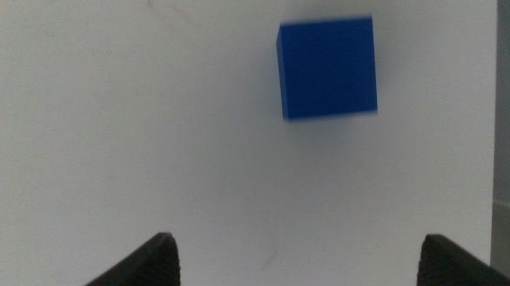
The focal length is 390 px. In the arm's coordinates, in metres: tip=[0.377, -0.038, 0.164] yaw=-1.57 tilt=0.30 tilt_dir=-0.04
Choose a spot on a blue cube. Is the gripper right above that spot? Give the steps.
Blue cube: pixel (325, 53)
Where the gripper would land: (285, 189)
Error right in the image: about 0.019 m
Error up in the image: about 0.082 m
Image right, in the arm's axes = (cos(yaw), sin(yaw)) = (cos(-1.57), sin(-1.57)) = (0.001, -1.000)
Image up, in the arm's axes = (-sin(yaw), cos(yaw)) = (1.000, 0.001)
Move = error right * image right + error up * image up = 0.019 * (0.001, -1.000) + 0.082 * (1.000, 0.001) = (0.082, -0.019) m
Target = tip + move = (0.377, -0.038) + (0.082, -0.019) = (0.459, -0.057) m
Length of the move = sqrt(0.082^2 + (-0.019)^2) = 0.084 m
Lined up (within 0.02 m)? 0.084 >= 0.02, so no
